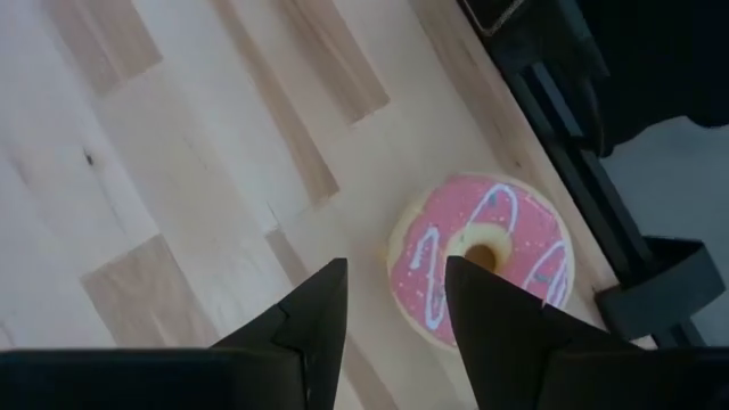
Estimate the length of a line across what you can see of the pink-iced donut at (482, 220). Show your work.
Real span ≈ 7.8 cm
Edges: (391, 286), (561, 220)
Span in the image = sqrt((561 - 391)^2 + (286 - 220)^2) = 182 px
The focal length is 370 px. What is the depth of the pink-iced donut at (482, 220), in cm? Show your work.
Depth = focal length * real span / span in the image = 370 * 7.8 / 182 = 15.9 cm
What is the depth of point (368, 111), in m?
0.18
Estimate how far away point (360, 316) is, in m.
0.18
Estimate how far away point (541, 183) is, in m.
0.19
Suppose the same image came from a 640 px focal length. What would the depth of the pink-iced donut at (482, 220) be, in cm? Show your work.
Depth = focal length * real span / span in the image = 640 * 7.8 / 182 = 27.4 cm
